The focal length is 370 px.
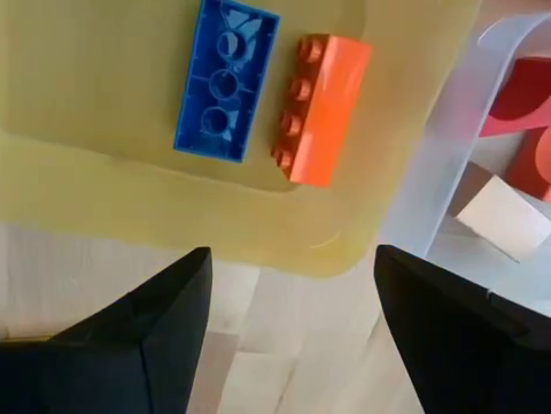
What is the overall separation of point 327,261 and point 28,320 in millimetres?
183

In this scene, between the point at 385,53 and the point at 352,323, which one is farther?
the point at 352,323

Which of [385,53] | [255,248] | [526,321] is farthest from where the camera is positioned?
[255,248]

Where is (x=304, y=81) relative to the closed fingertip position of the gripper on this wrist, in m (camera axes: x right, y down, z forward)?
(0.007, -0.073, 0.053)

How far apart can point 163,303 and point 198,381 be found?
0.219 metres

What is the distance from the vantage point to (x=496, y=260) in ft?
0.863

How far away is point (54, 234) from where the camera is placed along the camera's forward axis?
0.633 feet

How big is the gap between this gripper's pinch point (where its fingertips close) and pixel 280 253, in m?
0.118

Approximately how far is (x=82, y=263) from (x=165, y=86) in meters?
0.109

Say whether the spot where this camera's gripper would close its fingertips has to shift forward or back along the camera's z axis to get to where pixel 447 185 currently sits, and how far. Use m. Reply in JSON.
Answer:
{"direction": "forward", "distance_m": 0.045}

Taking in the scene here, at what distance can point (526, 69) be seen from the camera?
7.69 inches

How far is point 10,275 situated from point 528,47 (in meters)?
0.297

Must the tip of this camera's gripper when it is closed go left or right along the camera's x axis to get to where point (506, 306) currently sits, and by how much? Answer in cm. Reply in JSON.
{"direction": "right", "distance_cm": 3.9}

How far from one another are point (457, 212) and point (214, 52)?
0.147m

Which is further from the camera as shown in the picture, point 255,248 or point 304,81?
point 255,248

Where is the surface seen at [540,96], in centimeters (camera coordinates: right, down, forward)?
(12.7, -5.4, 18.6)

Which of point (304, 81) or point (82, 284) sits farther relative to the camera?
point (82, 284)

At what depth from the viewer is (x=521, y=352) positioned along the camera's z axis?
5.8 cm

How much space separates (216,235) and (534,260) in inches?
8.82

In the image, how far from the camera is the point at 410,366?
92mm

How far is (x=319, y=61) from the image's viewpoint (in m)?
0.157

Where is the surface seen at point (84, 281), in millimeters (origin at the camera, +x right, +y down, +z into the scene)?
(-110, 42, 209)

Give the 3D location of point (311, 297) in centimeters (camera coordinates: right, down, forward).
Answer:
(2.3, 5.9, 24.6)

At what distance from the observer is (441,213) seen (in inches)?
6.16

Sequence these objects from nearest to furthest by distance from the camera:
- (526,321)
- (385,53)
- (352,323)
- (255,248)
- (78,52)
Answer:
1. (526,321)
2. (78,52)
3. (385,53)
4. (255,248)
5. (352,323)

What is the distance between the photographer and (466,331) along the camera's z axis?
0.231 ft

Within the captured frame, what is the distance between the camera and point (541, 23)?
0.141m
